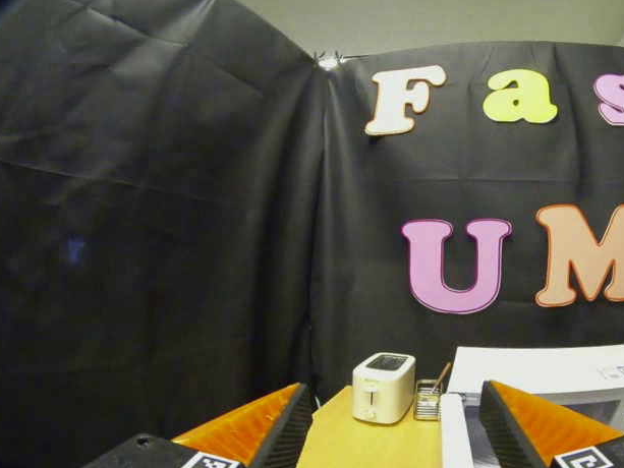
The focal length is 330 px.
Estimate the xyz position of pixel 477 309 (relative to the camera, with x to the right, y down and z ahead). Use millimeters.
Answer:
(445, 240, 783)

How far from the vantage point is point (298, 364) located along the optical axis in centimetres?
95.6

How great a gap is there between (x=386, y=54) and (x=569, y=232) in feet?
3.28

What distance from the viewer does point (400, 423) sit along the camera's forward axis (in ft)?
2.11

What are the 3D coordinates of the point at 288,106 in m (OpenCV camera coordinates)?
(-0.093, -0.455, 0.964)

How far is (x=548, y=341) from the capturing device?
0.66 metres

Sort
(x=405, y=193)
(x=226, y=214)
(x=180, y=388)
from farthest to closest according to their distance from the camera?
(x=405, y=193) > (x=226, y=214) > (x=180, y=388)

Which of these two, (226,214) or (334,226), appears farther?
(334,226)

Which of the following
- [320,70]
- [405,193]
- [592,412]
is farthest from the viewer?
[320,70]

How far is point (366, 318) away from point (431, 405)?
0.36 meters

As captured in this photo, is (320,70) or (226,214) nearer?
(226,214)

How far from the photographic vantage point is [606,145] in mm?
627

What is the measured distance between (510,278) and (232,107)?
0.91 meters

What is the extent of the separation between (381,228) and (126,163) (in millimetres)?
718

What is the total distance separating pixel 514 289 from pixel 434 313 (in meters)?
0.24

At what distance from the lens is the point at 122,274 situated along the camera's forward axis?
552mm

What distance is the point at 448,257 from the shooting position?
843 millimetres

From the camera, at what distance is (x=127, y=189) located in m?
0.57

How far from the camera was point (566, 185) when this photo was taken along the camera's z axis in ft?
2.28

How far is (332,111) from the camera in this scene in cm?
110.9

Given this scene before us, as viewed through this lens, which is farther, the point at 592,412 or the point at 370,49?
the point at 370,49

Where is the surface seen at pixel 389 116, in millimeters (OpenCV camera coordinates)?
(242, -452, 1008)

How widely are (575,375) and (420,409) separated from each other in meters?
0.41
